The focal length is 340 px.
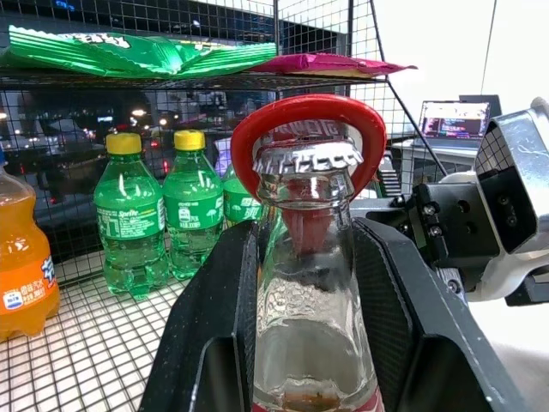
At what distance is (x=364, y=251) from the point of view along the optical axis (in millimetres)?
96

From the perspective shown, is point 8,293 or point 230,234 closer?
point 230,234

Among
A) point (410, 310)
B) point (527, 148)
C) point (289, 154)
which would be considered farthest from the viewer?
point (527, 148)

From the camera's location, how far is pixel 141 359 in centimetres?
26.5

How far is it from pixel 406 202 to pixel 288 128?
107mm

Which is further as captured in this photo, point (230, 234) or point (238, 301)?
point (230, 234)

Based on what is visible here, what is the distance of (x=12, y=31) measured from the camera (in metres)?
0.138

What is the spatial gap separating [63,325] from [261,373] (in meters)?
0.281

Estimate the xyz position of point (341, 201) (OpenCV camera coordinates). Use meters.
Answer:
(0.018, -0.001, 0.094)

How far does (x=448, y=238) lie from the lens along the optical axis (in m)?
0.153

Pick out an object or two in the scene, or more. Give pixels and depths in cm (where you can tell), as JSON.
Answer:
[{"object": "glass bottle", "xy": [310, 293]}, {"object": "red bottle opener", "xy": [308, 129], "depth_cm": 9.2}]

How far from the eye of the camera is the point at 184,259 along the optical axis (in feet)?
1.198

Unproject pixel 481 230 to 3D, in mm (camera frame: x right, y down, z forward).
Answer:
(91, 11, 149)

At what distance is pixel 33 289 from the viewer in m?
0.277

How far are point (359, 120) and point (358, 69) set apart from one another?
22.3 cm

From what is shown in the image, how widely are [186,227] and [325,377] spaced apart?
271 millimetres

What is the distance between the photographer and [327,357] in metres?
0.098

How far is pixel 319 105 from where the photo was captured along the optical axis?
9.0 cm
